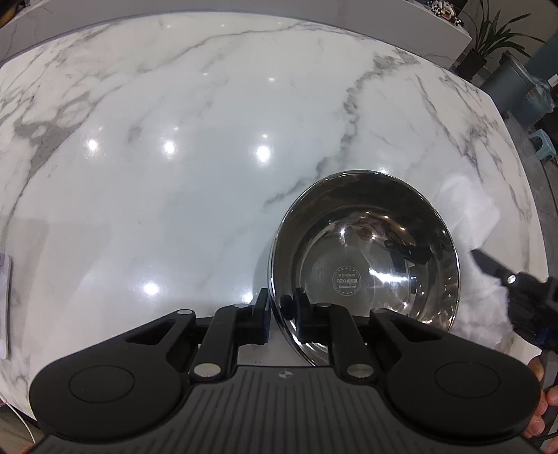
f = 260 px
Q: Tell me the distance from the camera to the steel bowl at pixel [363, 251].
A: 192 mm.
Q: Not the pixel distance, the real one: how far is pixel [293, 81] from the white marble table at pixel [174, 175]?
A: 179 mm.
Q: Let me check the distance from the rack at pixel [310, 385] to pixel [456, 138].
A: Not visible.
